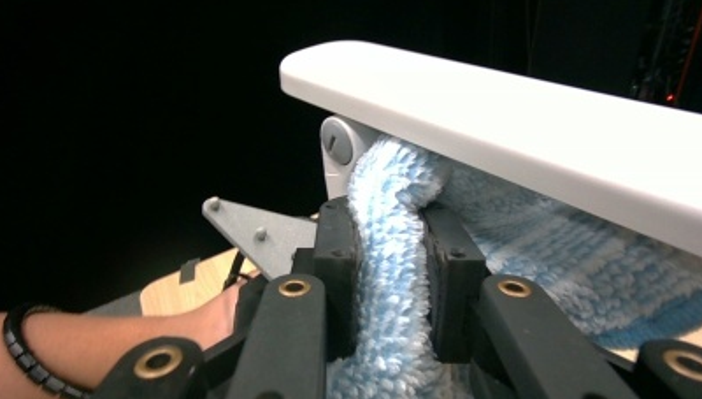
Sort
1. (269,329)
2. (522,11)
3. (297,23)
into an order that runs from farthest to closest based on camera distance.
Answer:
(522,11) > (297,23) > (269,329)

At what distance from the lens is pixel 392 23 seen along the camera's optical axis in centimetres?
143.5

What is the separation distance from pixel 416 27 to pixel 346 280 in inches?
63.68

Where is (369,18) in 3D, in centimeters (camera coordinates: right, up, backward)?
(6.5, 64.9, -137.0)

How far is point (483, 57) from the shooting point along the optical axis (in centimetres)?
163.4

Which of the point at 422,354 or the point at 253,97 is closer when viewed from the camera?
the point at 422,354

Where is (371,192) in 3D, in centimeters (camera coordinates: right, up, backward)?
(0.5, 0.2, -9.3)

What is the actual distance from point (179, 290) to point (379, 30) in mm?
1217

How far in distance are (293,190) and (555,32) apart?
1232 millimetres

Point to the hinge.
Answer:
[337, 143]

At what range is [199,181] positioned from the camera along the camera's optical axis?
48.54 inches

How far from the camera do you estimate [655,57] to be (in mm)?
1886

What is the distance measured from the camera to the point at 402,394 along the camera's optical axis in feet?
0.250

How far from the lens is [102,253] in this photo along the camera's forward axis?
1.149 meters

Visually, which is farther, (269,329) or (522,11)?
(522,11)

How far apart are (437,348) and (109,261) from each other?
4.411ft

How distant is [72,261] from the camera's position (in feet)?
3.641

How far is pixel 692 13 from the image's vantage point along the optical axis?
173.6 centimetres

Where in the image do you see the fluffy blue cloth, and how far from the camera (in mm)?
(397, 255), 86 mm
